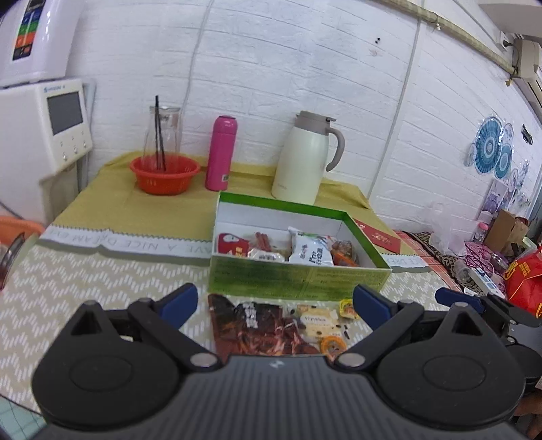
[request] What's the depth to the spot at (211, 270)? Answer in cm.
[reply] 31.6 centimeters
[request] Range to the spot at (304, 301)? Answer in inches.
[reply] 14.5 inches
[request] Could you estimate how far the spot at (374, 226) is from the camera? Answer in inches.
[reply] 27.7 inches
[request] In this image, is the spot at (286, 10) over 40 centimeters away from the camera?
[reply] Yes
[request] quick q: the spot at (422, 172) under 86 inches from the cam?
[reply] Yes
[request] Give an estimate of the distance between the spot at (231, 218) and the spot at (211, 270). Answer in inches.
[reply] 8.3 inches
